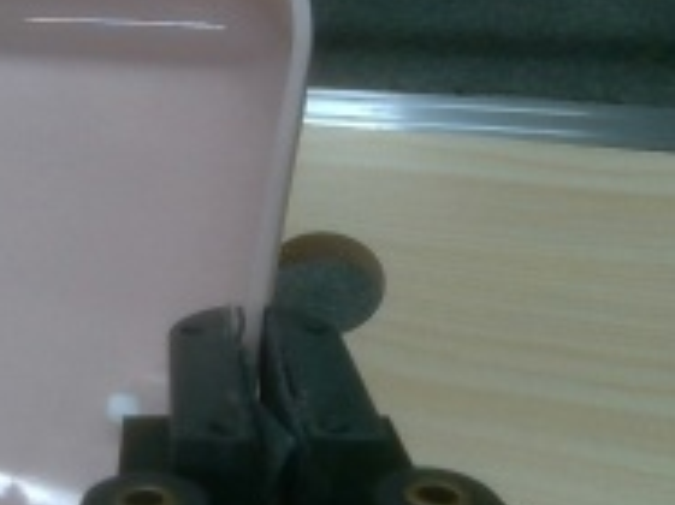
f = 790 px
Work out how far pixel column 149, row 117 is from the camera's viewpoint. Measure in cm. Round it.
17cm.
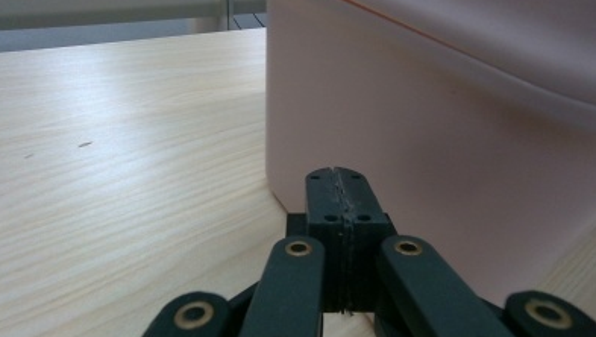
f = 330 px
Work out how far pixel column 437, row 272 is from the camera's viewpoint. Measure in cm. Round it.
6cm.
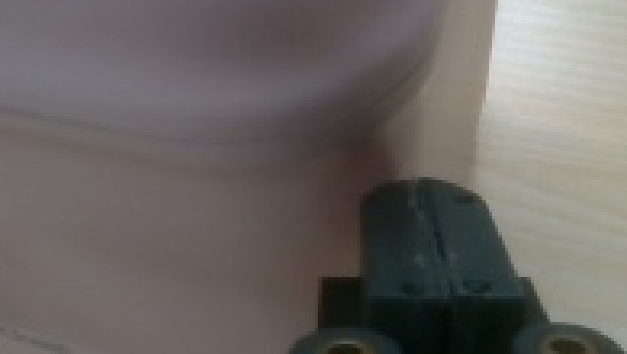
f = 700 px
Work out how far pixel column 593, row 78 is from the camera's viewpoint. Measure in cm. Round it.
26cm.
